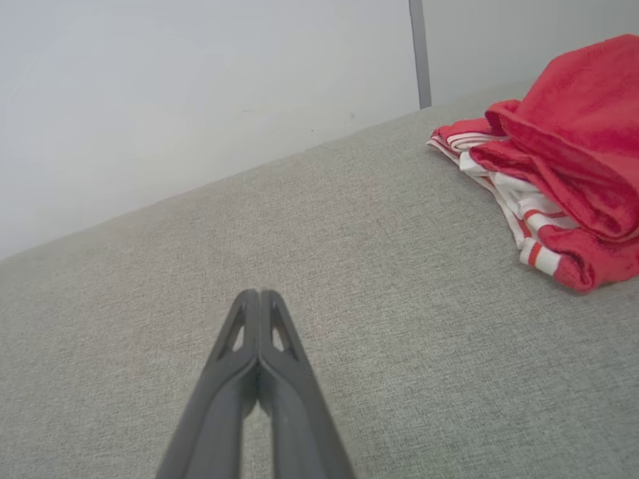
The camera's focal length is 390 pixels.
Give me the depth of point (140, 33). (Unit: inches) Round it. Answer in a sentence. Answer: In this image, the depth of point (140, 33) is roughly 18 in.
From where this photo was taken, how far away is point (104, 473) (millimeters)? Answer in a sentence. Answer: The camera sees point (104, 473) at a depth of 178 mm.
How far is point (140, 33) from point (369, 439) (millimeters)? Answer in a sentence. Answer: distance from point (140, 33) to point (369, 439) is roughly 524 mm
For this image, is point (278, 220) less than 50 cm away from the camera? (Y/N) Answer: Y
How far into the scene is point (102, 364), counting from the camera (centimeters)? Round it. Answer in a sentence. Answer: From where the picture was taken, point (102, 364) is about 23 cm away.
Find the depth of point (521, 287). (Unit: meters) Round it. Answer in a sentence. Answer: The range from the camera to point (521, 287) is 0.21 m.
